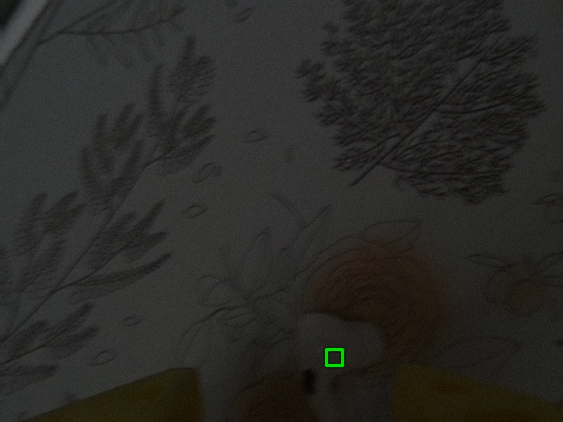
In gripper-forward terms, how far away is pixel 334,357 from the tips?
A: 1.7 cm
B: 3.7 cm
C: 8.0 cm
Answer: A: 1.7 cm
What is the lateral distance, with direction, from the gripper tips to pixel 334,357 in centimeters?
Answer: 0.9 cm to the right.
